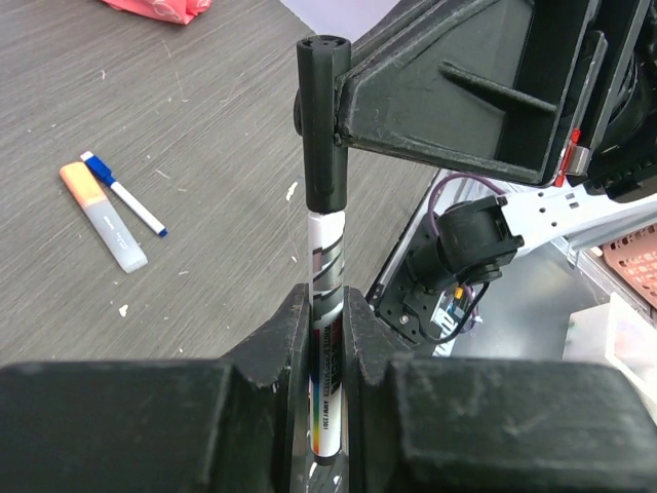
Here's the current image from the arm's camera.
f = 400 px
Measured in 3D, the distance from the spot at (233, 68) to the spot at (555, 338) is 62cm.
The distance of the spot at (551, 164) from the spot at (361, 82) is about 8cm.
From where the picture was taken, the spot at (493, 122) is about 13cm away.
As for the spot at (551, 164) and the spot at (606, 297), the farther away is the spot at (606, 297).
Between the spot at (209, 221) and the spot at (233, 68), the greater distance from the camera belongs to the spot at (233, 68).
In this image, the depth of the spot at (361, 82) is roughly 9cm.
